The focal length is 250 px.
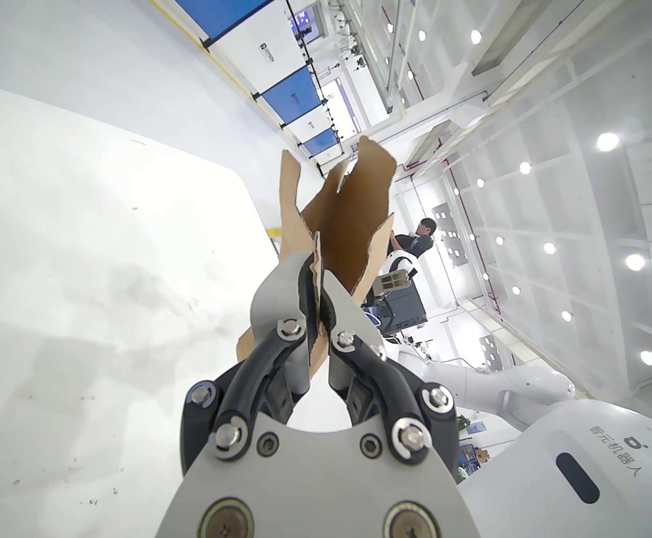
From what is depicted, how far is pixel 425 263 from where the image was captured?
7.32 metres

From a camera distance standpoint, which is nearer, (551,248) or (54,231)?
(54,231)

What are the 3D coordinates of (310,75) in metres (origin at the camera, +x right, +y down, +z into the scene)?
(-0.114, -3.182, 3.736)

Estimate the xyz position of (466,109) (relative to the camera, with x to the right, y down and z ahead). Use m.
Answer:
(3.190, -3.577, 4.999)

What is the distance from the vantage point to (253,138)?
3198 millimetres

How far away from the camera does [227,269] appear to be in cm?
51.4

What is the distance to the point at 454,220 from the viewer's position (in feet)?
23.46

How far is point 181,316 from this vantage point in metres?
0.36

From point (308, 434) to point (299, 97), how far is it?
509.7 cm

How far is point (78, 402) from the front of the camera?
21.2 cm

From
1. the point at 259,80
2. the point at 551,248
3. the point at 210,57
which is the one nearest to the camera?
the point at 210,57

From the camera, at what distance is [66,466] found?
0.18 metres

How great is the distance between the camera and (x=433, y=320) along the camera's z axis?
7.14 m

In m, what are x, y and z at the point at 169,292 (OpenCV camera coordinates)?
(-0.221, 0.025, 0.357)

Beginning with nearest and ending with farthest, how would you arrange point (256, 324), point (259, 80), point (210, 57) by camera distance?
point (256, 324) → point (210, 57) → point (259, 80)

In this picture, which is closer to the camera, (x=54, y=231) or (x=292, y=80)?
(x=54, y=231)

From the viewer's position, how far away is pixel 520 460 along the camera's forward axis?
0.33m

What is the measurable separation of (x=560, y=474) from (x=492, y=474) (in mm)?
100

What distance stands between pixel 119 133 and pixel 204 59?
3310mm

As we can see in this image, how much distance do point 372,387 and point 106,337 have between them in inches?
12.28

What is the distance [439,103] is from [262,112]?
3.93 m

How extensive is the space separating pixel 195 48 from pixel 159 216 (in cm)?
342.0

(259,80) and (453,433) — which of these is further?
(259,80)
